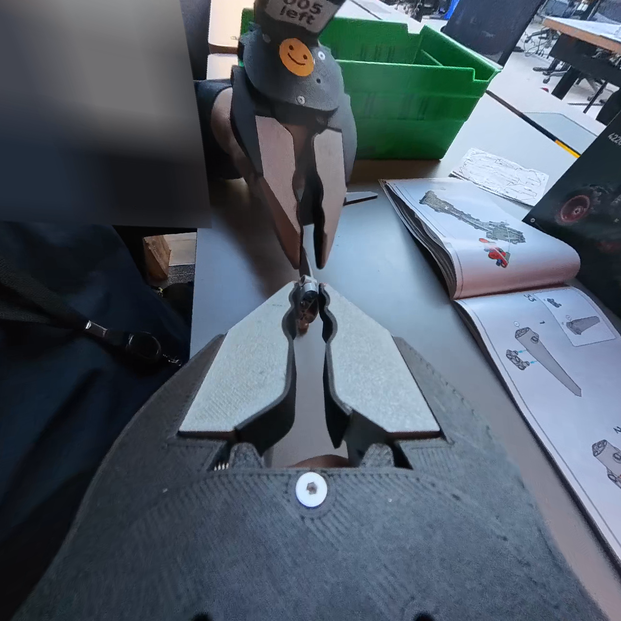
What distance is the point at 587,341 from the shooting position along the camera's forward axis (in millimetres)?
216

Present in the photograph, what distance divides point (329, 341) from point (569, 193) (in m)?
0.32

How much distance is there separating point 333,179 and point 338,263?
7.7 centimetres

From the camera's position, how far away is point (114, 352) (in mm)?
217

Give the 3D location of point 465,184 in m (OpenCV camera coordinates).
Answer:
(0.206, -0.166, 0.345)

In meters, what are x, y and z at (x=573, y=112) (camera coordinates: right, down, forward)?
(0.551, -0.414, 0.545)

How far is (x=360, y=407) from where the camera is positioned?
0.07 metres

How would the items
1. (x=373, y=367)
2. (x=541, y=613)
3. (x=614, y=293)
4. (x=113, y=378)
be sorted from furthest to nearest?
(x=614, y=293) → (x=113, y=378) → (x=373, y=367) → (x=541, y=613)

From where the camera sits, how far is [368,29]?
386mm

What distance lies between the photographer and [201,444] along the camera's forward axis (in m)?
0.06

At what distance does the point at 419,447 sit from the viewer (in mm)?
61

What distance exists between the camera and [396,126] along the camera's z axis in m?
0.32

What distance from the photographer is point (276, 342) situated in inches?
3.62

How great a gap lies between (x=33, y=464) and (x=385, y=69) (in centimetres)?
43.3

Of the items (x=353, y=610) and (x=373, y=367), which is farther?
(x=373, y=367)

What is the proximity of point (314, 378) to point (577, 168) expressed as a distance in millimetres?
316

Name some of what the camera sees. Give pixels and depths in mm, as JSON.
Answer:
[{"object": "open booklet", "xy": [524, 302], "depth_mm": 230}, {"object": "green bin", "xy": [413, 101], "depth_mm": 301}, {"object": "crumpled sheet", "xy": [500, 174], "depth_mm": 371}, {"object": "dark box", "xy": [591, 208], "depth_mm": 242}, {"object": "panel", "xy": [306, 285], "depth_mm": 144}]

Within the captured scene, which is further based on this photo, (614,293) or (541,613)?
(614,293)
